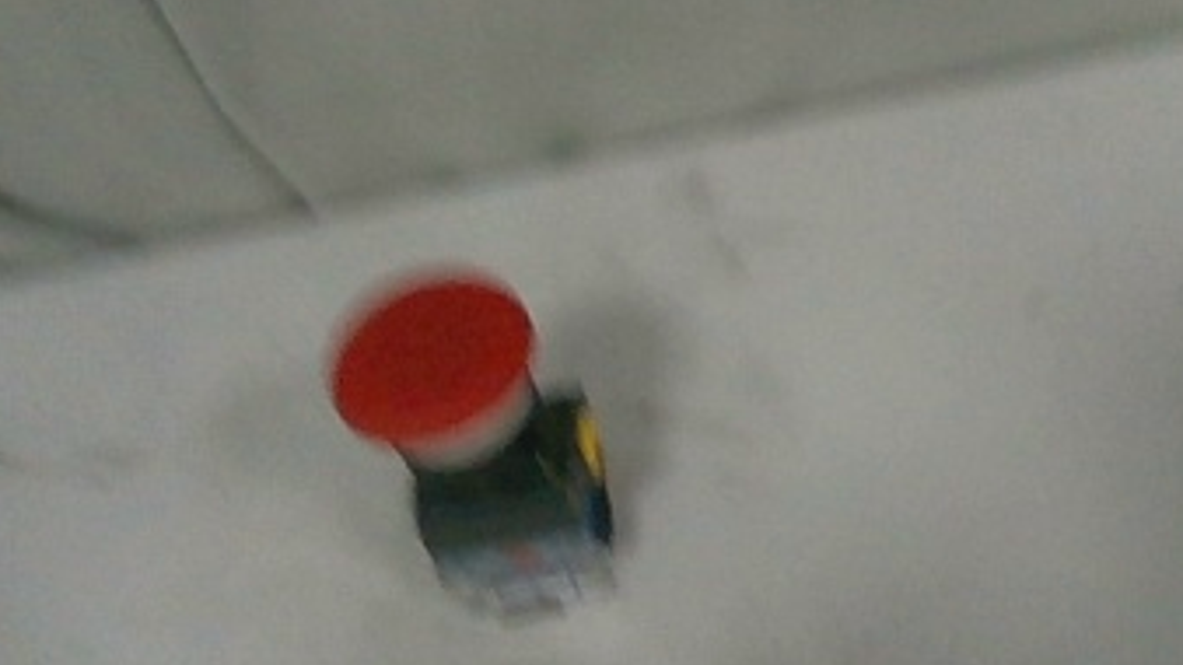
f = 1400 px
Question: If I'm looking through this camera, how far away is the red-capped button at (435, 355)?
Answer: 24.1 centimetres or so.

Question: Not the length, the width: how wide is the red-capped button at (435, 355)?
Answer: About 3.5 centimetres, judging by the image.

